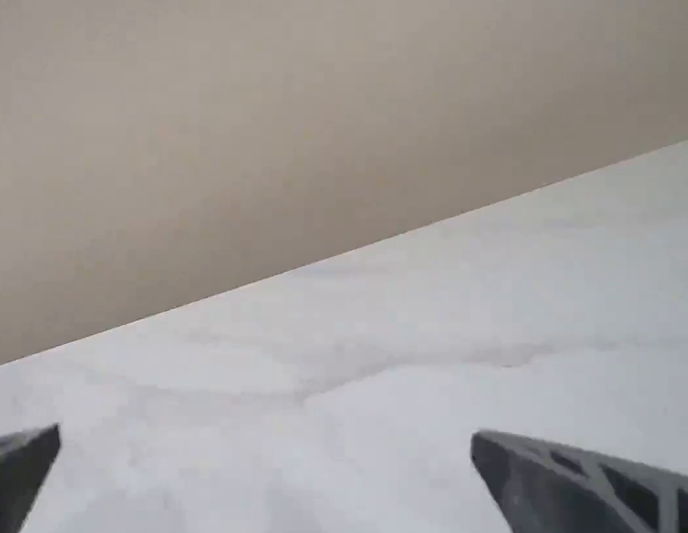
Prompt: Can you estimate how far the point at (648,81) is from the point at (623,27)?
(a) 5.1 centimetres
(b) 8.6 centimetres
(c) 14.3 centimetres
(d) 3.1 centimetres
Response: (b)

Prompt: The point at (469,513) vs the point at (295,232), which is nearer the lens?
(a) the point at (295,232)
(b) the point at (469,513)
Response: (b)

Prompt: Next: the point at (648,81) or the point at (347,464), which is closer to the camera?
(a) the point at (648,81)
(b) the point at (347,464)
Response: (b)

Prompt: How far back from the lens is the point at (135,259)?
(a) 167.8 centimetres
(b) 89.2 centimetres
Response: (b)

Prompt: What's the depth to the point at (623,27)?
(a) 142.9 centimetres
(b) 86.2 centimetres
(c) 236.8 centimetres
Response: (b)

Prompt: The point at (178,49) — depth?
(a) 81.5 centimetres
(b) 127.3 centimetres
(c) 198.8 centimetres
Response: (a)

